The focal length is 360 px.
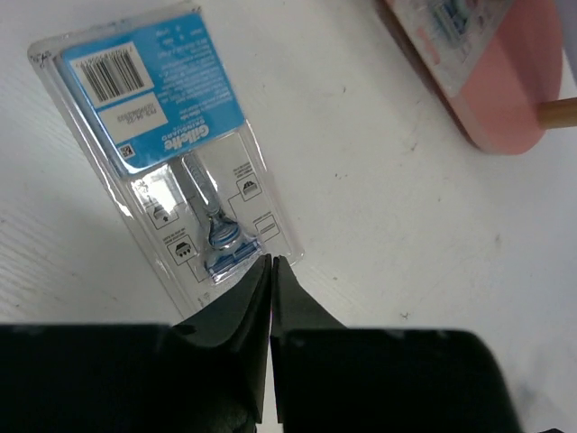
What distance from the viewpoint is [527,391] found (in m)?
0.524

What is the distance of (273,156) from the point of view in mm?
264

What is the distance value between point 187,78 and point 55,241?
0.395 feet

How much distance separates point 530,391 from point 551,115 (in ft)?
1.341

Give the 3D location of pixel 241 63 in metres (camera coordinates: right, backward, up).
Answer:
(-0.031, -0.243, 0.108)

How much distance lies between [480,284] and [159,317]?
0.371 metres

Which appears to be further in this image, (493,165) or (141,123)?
(493,165)

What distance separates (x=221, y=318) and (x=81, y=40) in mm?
194

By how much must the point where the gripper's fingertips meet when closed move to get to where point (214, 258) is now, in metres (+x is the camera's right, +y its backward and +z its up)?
(-0.043, -0.088, -0.008)

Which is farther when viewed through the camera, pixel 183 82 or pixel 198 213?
pixel 198 213

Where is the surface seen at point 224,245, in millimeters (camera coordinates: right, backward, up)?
(-41, -235, -17)

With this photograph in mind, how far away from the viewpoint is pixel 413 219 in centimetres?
35.0

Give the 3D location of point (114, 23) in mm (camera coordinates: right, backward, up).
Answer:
(-99, -202, 113)

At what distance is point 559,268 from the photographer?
1.731 ft

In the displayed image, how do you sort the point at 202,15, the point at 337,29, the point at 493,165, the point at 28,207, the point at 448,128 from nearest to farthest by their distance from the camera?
the point at 28,207, the point at 202,15, the point at 337,29, the point at 448,128, the point at 493,165

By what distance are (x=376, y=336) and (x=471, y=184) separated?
0.411 metres

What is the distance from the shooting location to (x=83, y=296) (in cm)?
21.1

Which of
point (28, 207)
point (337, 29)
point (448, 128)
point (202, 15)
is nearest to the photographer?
point (28, 207)

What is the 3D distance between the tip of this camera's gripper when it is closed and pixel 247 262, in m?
0.109

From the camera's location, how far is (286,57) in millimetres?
259

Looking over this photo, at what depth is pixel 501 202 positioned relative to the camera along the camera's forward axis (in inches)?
16.80

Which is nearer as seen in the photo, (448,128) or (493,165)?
(448,128)

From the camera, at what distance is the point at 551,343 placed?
54.5 cm

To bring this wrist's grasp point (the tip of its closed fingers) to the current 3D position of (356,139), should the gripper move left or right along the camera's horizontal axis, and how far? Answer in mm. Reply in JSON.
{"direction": "right", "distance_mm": 64}

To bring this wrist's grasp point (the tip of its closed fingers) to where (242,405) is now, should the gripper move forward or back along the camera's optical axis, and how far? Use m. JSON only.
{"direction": "back", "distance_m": 0.083}

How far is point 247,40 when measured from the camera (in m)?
0.243

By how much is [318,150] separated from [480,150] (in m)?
0.221
